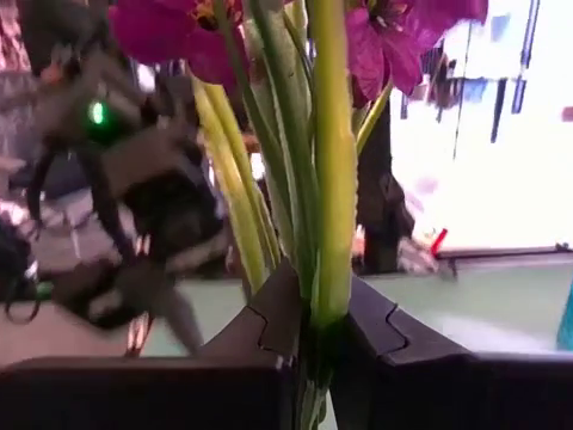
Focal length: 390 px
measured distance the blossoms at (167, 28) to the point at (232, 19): 1.6 centimeters.
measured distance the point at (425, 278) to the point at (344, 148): 60.6 centimeters.
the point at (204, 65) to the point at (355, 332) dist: 7.1 centimeters.
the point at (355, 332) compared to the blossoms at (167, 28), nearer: The point at (355, 332).
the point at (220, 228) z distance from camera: 26.4 centimeters.
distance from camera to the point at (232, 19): 8.9 centimeters.
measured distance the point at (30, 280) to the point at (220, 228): 52.9 centimeters.
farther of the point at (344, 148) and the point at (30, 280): The point at (30, 280).
